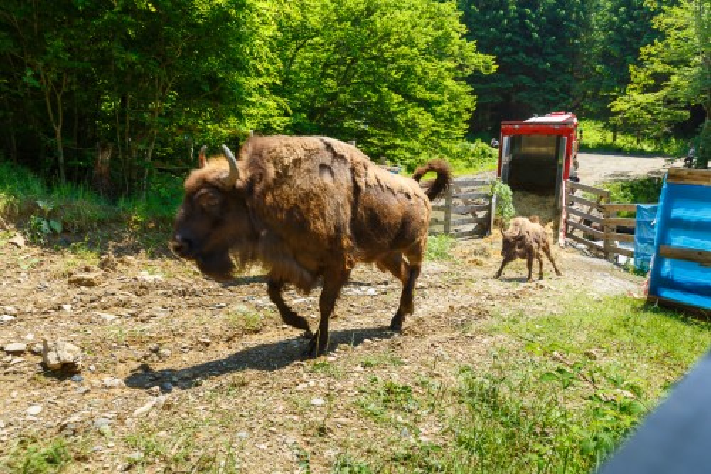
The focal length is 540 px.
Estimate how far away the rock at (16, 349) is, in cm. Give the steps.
Endpoints: (2, 348), (27, 348)
True size ≈ 22.9 cm
Size in the image = 27 - 2 = 25 px
Distance = focal length × true size / size in the image = 540 × 22.9 / 25 = 494.6 cm
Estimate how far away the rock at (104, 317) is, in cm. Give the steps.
Endpoints: (94, 313), (117, 318)
True size ≈ 26.7 cm
Size in the image = √((117 - 94)² + (318 - 313)²) = 24 px
Distance = focal length × true size / size in the image = 540 × 26.7 / 24 = 600.8 cm
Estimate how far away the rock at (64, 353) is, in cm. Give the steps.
Endpoints: (41, 354), (82, 354)
True size ≈ 35.9 cm
Size in the image = 82 - 41 = 41 px
Distance = focal length × true size / size in the image = 540 × 35.9 / 41 = 472.8 cm
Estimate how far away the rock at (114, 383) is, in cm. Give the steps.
Endpoints: (101, 383), (123, 383)
True size ≈ 19.6 cm
Size in the image = 123 - 101 = 22 px
Distance = focal length × true size / size in the image = 540 × 19.6 / 22 = 481.1 cm
